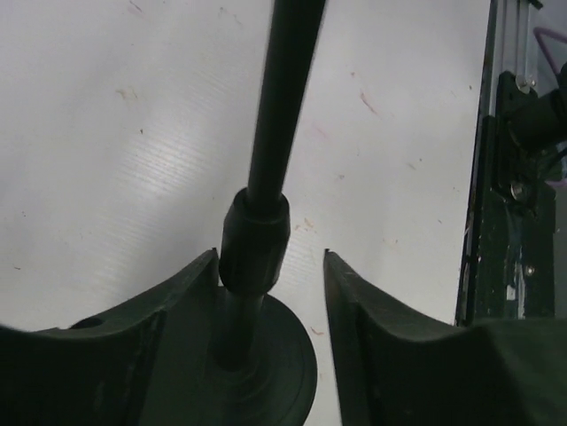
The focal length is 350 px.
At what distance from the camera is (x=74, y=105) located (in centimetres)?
24.9

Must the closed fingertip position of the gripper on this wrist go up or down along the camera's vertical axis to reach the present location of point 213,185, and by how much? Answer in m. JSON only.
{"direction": "up", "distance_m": 0.044}

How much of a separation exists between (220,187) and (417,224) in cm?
20.5

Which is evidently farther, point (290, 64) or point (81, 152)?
point (81, 152)

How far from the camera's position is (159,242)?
0.249 metres

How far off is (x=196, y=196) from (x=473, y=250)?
30.2 centimetres

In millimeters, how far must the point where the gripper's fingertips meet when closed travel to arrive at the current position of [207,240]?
126

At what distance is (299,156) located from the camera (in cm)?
31.7

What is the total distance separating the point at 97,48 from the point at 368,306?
290 millimetres

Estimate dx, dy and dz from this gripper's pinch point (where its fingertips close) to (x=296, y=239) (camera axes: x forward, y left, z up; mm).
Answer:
(145, -15, 0)

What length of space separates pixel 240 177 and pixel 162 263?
0.092 metres

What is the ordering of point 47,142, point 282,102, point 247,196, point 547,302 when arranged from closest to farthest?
point 282,102, point 247,196, point 47,142, point 547,302

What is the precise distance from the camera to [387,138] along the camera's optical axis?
36.8 centimetres

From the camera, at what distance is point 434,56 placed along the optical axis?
17.38 inches

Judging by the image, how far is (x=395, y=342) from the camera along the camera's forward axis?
4.1cm

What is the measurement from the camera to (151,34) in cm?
28.9

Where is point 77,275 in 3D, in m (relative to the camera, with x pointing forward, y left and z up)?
(0.223, 0.135, -0.038)

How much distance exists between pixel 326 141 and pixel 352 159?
1.24 inches

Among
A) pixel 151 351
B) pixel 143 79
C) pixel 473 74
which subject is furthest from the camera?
pixel 473 74

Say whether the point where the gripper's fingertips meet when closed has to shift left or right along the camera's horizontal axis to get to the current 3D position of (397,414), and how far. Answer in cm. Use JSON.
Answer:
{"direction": "right", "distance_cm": 2.3}

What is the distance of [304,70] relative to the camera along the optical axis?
0.083 m

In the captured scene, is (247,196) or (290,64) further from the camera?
(247,196)

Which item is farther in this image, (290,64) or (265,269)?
(265,269)

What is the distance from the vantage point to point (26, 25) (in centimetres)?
25.0

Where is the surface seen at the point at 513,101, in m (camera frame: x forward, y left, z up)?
(0.475, -0.315, 0.160)

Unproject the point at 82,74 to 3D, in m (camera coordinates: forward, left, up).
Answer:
(0.257, 0.152, 0.107)

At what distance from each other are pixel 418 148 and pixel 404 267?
0.139m
